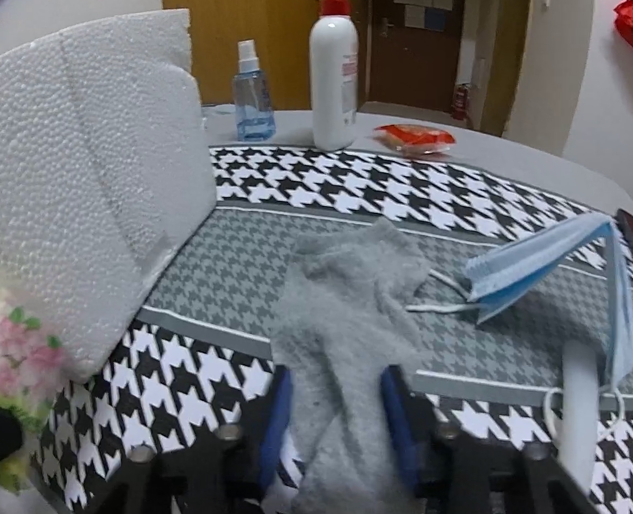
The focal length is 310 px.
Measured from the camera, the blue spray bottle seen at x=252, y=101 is 0.33 metres away.
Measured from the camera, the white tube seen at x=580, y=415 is 0.09 metres away.
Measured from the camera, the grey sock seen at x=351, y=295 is 0.15 metres away.
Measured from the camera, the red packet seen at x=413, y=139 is 0.28 metres away.
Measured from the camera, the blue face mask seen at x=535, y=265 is 0.11 metres away.
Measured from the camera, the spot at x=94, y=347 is 0.13 metres away.
